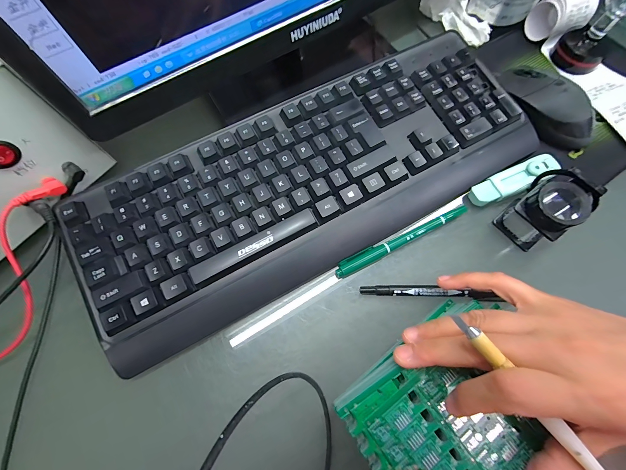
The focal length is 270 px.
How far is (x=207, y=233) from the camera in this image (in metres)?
0.23

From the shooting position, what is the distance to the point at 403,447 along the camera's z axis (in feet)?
0.57

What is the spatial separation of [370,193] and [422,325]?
0.12m

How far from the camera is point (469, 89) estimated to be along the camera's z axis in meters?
0.28

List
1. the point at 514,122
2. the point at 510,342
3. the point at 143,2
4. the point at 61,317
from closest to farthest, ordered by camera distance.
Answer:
the point at 510,342, the point at 61,317, the point at 514,122, the point at 143,2

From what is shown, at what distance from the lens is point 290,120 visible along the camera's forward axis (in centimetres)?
26.0

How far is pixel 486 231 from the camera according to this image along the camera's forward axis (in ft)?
0.87

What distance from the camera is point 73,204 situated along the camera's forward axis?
0.751 ft

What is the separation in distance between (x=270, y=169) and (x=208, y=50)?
0.349 feet

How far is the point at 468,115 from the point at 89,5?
511 millimetres

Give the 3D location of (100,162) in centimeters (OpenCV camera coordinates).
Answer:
(-20.8, -7.1, 26.7)

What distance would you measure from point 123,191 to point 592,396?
0.34 meters

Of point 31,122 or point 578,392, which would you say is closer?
point 578,392

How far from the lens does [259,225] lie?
0.23 metres

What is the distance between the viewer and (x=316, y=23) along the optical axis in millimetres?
256

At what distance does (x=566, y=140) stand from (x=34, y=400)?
543 mm

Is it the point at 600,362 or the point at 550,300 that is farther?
the point at 550,300

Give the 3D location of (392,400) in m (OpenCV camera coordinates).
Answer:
(0.053, 0.112, 0.185)

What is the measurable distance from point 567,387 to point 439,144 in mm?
205

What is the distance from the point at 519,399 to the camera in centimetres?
13.8

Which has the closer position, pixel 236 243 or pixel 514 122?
pixel 236 243

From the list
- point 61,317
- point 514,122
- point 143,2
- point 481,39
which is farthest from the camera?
point 143,2

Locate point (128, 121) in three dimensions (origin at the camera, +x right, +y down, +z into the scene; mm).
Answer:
(-162, -100, 240)
